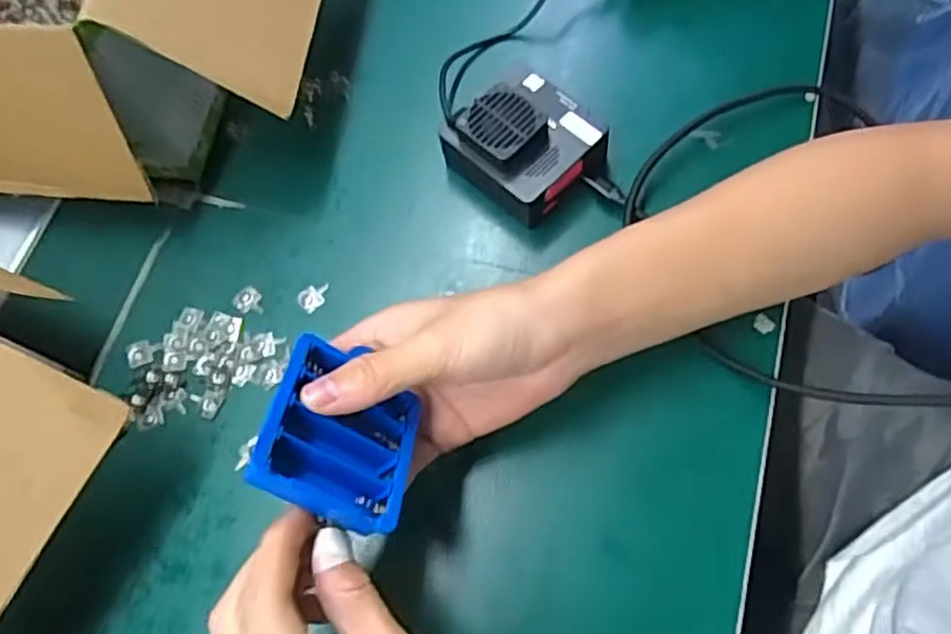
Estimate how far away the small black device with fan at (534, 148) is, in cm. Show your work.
Edges: (489, 87), (594, 183)
Physical span ≈ 8.6 cm
Apparent span = √((594 − 489)² + (183 − 87)²) = 142 px
Focal length ≈ 730 px
Depth = focal length × physical span ÷ apparent span = 730 × 8.6 ÷ 142 = 44.2 cm
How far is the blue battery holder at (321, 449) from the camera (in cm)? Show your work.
Edges: (364, 349), (299, 508)
Physical span ≈ 7.2 cm
Apparent span = √((364 − 299)² + (508 − 349)²) = 172 px
Depth = focal length × physical span ÷ apparent span = 730 × 7.2 ÷ 172 = 30.6 cm
